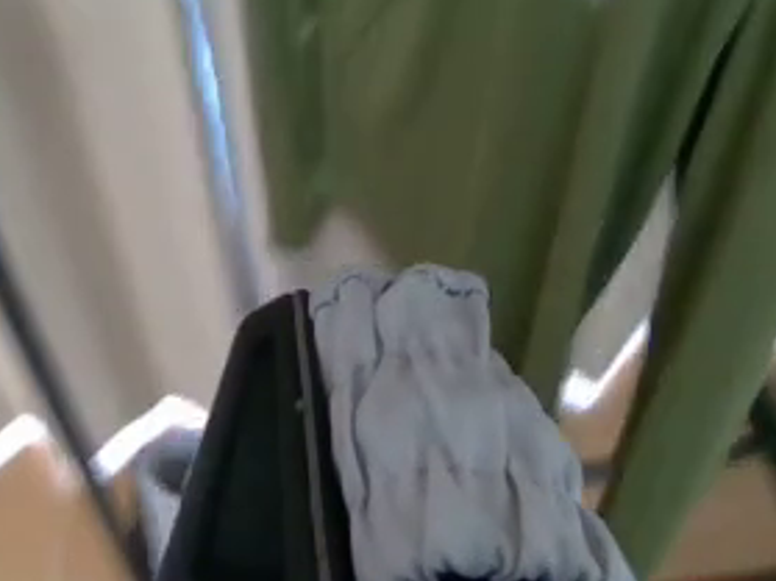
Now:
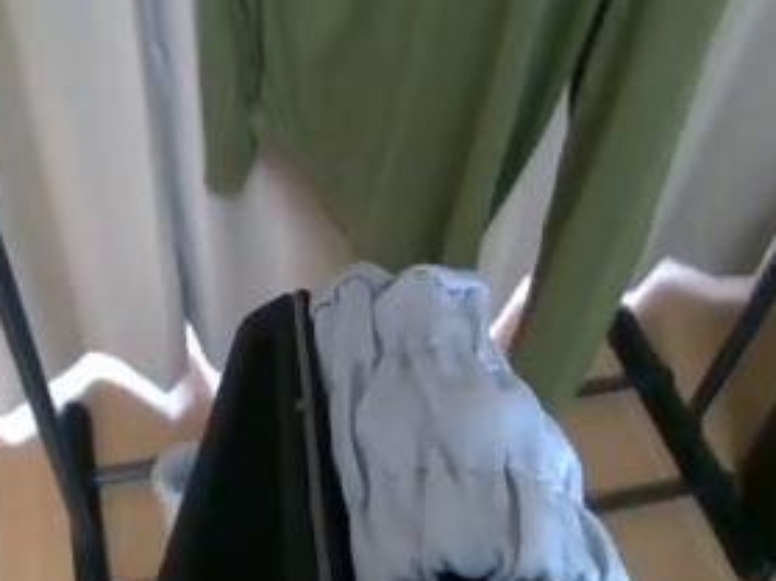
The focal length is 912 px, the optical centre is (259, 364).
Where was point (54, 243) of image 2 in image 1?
[122, 292]
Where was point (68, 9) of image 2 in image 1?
[118, 62]
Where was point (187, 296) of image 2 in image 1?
hidden
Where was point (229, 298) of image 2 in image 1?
hidden
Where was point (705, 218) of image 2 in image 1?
out of view
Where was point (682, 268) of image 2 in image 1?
out of view
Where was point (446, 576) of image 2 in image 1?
on the gripper
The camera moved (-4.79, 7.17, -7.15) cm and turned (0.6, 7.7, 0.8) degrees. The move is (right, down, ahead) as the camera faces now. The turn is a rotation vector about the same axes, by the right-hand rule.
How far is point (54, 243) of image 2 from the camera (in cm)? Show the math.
Same point in image 1: (122, 292)
Lens distortion: small
Without the rotation = (122, 292) rotated by (-0.6, -7.7, -0.8) degrees = (-8, 302)
Disparity in x = -8 − 54 = -62 px
Pixels from centre = -8 − 259 = -267 px
Depth = (focal length × move right − pixels from centre × move ahead) / disparity = (912 × (-4.79) − (-267) × (-7.15)) / (-62) = (-4368.48 − 1909.05) / (-62) = -6277.53 / (-62) = 101.3 cm
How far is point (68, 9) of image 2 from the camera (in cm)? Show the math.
Same point in image 1: (118, 62)
Lens distortion: small
Without the rotation = (118, 62) rotated by (-0.6, -7.7, -0.8) degrees = (-15, 66)
Disparity in x = -15 − 68 = -83 px
Pixels from centre = -15 − 259 = -274 px
Depth = (focal length × move right − pixels from centre × move ahead) / disparity = (912 × (-4.79) − (-274) × (-7.15)) / (-83) = (-4368.48 − 1959.1) / (-83) = -6327.58 / (-83) = 76.2 cm
